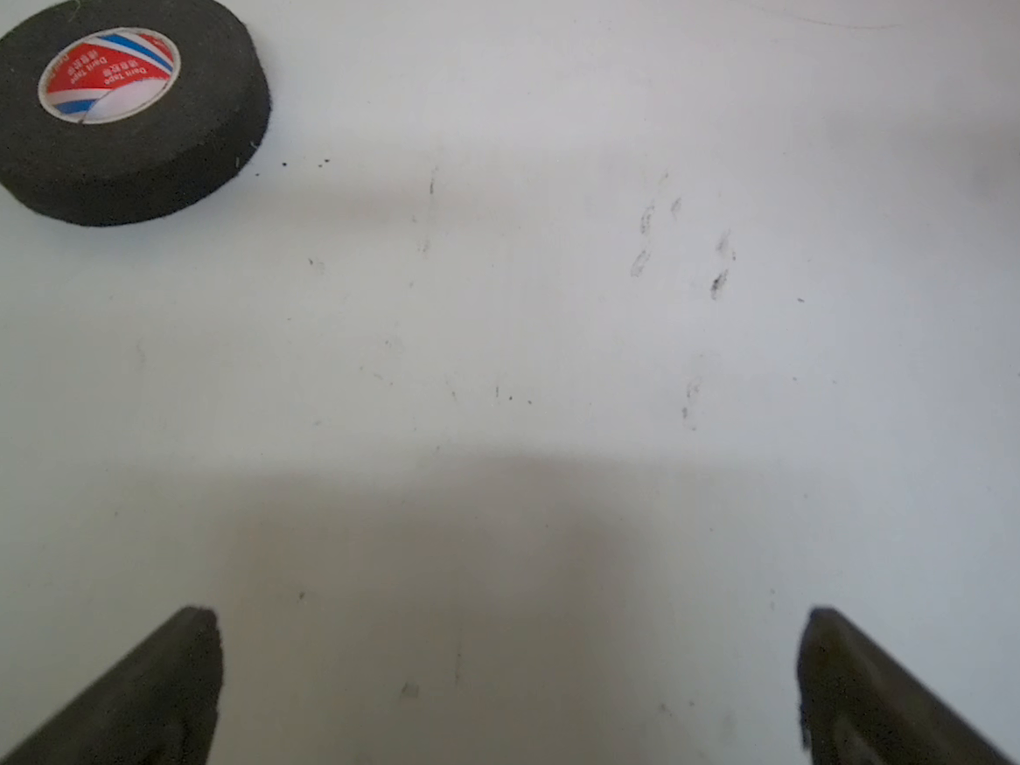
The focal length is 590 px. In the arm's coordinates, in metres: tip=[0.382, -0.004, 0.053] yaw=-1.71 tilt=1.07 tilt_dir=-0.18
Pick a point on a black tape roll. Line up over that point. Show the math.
Black tape roll: pixel (114, 105)
Where the gripper would land: (500, 667)
Gap right in the image ≈ -0.123 m
Gap up in the image ≈ 0.142 m
Image right, in the arm's axes = (cos(yaw), sin(yaw)) = (cos(-1.71), sin(-1.71)) = (-0.139, -0.990)
Image up, in the arm's axes = (-sin(yaw), cos(yaw)) = (0.990, -0.139)
Move = gap right × image right + gap up × image up = -0.123 × (-0.139, -0.990) + 0.142 × (0.990, -0.139) = (0.158, 0.102) m
Target = tip + move = (0.382, -0.004) + (0.158, 0.102) = (0.540, 0.098) m
Length of the move = √(0.158² + 0.102²) = 0.188 m
Lined up to begin with (within 0.02 m)? 0.188 ≥ 0.02, so no
